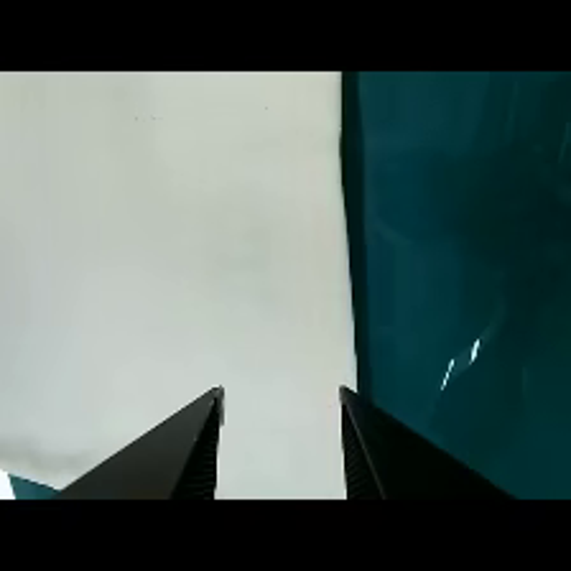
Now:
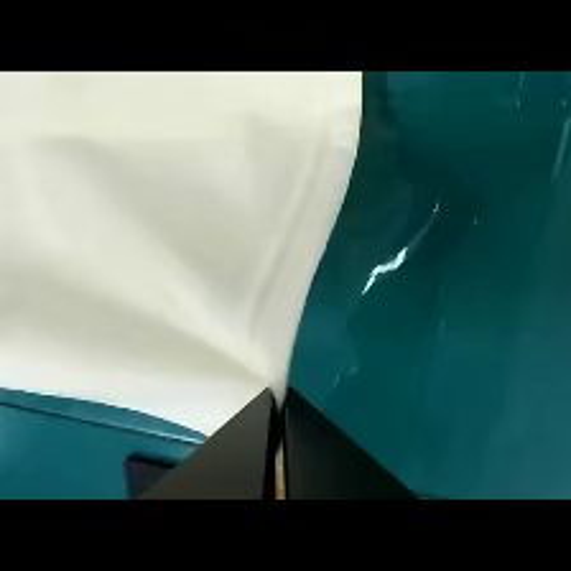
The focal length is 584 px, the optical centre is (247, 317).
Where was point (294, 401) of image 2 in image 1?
on the gripper
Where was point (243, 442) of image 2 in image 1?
on the gripper
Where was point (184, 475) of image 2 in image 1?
on the gripper
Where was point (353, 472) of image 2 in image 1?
on the gripper
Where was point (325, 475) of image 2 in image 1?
on the gripper
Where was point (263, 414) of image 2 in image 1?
on the gripper
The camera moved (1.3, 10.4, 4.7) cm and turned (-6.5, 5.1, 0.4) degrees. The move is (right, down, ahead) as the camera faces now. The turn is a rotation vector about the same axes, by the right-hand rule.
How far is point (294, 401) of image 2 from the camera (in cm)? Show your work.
Same point in image 1: it moves with the camera, so can't triangulate
Estimated depth ≈ 15.3 cm
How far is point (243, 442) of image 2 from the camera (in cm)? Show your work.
Same point in image 1: it moves with the camera, so can't triangulate
Estimated depth ≈ 12.7 cm
